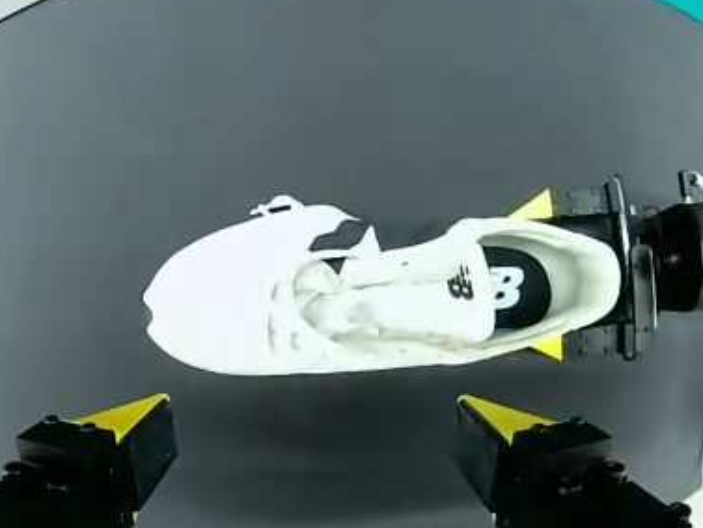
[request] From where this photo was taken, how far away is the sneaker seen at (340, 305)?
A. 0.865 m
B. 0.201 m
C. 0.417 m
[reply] B
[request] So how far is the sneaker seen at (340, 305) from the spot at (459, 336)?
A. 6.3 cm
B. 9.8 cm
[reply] A
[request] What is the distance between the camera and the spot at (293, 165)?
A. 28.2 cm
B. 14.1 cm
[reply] A
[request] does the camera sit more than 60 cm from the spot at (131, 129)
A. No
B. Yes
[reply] A
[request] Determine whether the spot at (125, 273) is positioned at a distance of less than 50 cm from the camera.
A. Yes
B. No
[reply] A
